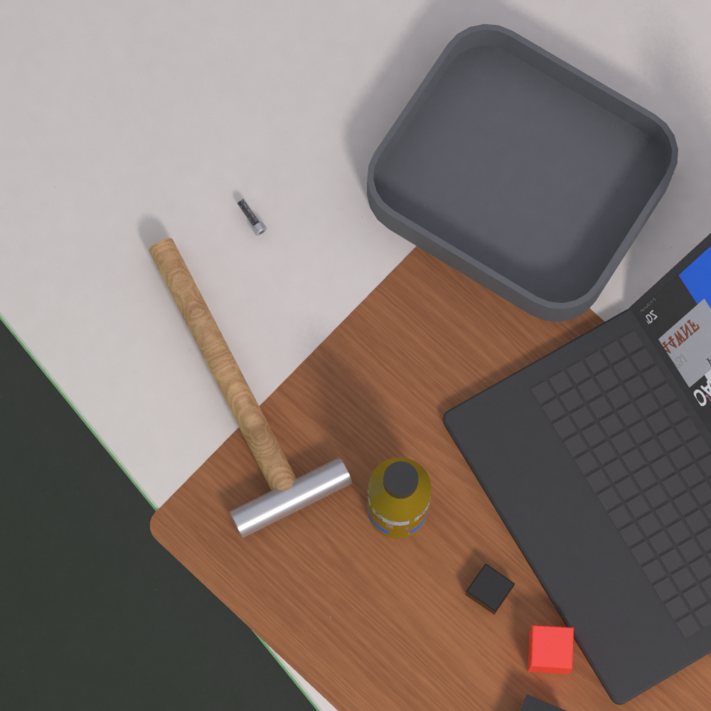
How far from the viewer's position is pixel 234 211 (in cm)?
226.0

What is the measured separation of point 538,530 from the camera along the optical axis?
2.167m

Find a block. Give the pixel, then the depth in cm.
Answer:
(490, 589), 214.5 cm

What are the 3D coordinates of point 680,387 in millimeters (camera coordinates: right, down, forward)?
(296, 29, 2203)

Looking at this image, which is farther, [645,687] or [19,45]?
[19,45]

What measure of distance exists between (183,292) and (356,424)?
0.198 meters

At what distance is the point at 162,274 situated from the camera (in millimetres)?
2223

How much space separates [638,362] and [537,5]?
368 millimetres

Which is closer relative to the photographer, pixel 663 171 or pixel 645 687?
pixel 645 687

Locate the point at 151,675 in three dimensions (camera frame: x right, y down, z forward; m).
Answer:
(-0.237, 0.373, 2.825)

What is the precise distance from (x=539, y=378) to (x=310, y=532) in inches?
9.88

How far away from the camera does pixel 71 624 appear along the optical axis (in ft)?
9.321

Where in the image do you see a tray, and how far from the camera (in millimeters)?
[521, 172], 2269 millimeters

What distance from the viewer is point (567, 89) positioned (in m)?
2.291

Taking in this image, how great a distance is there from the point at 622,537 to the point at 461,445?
0.166 metres

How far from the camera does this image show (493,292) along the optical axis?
88.16 inches

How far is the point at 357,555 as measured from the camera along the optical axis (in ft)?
7.125

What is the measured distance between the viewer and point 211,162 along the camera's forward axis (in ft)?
7.457
